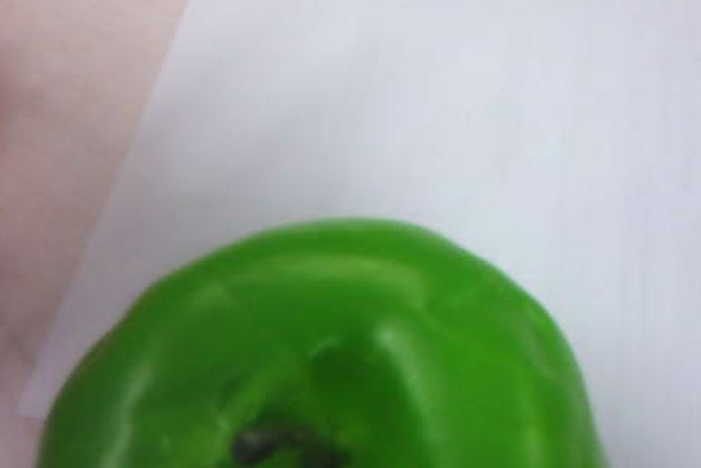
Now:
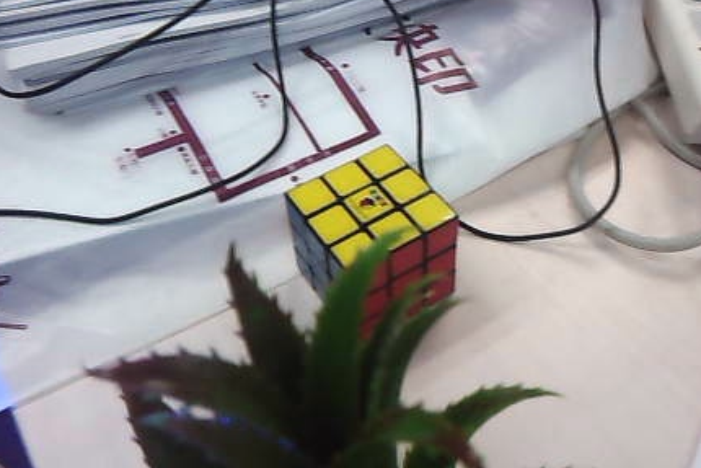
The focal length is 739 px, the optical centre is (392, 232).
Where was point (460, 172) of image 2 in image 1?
out of view
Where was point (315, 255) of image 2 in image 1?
out of view
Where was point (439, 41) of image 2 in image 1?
out of view
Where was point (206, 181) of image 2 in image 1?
out of view
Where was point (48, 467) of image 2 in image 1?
out of view
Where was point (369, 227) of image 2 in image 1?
out of view
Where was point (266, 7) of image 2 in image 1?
out of view
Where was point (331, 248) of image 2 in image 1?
out of view
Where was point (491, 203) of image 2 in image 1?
out of view
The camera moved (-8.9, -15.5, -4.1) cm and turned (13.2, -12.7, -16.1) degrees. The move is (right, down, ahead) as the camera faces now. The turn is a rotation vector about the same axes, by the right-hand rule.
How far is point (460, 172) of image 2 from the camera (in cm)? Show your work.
Match in image 1: out of view, so can't triangulate
Estimated depth ≈ 39.8 cm
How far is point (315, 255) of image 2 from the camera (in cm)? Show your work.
Match in image 1: out of view, so can't triangulate
Estimated depth ≈ 33.4 cm
